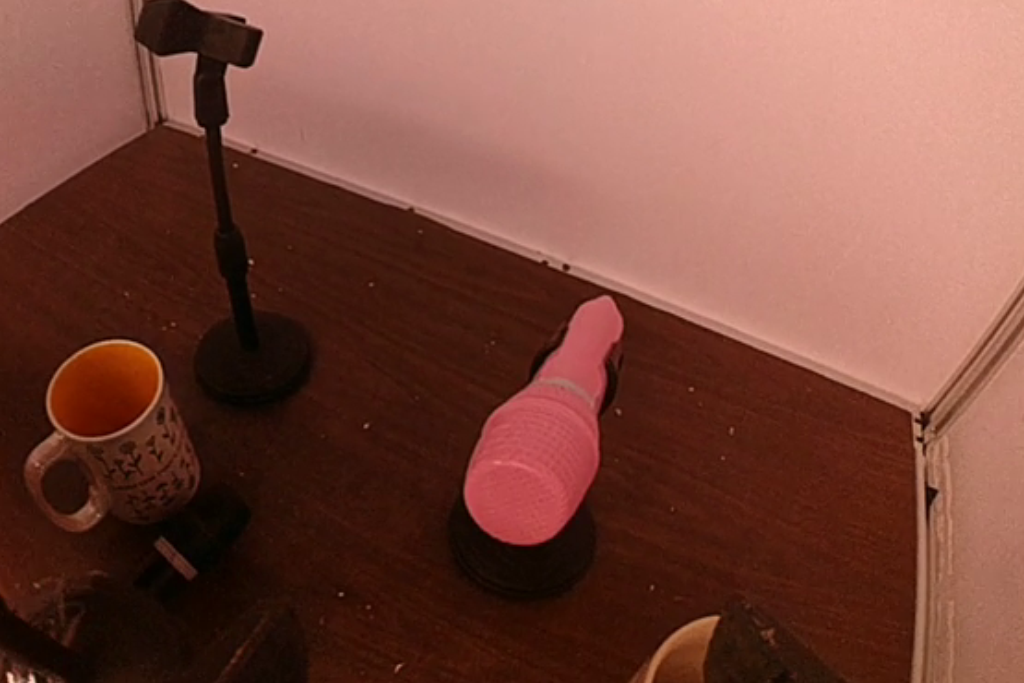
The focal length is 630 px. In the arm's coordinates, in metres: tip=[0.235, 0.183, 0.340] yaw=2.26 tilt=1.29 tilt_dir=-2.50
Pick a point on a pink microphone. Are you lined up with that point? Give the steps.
Pink microphone: at (534, 464)
Spot straight below the gripper: below the picture
Error right in the picture ≈ 0.017 m
Error up in the picture ≈ 0.079 m
Picture right, in the arm's axes = (cos(yaw), sin(yaw)) = (cos(2.26), sin(2.26)) = (-0.636, 0.772)
Picture up, in the arm's axes = (-sin(yaw), cos(yaw)) = (-0.772, -0.636)
Move = error right × picture right + error up × picture up = 0.017 × (-0.636, 0.772) + 0.079 × (-0.772, -0.636) = (-0.072, -0.037) m
Goal = tip + move = (0.235, 0.183) + (-0.072, -0.037) = (0.163, 0.146) m
Length of the move = √((-0.072)² + (-0.037)²) = 0.081 m
Lined up (within 0.02 m)? 0.081 ≥ 0.02, so no
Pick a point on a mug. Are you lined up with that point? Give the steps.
Mug: at (107, 403)
Spot straight below the gripper: below the picture
Error right in the picture ≈ -0.263 m
Error up in the picture ≈ 0.222 m
Picture right, in the arm's axes = (cos(yaw), sin(yaw)) = (cos(2.26), sin(2.26)) = (-0.636, 0.772)
Picture up, in the arm's axes = (-sin(yaw), cos(yaw)) = (-0.772, -0.636)
Move = error right × picture right + error up × picture up = -0.263 × (-0.636, 0.772) + 0.222 × (-0.772, -0.636) = (-0.004, -0.344) m
Goal = tip + move = (0.235, 0.183) + (-0.004, -0.344) = (0.231, -0.161) m
Length of the move = √((-0.004)² + (-0.344)²) = 0.344 m
Lined up (within 0.02 m)? 0.344 ≥ 0.02, so no
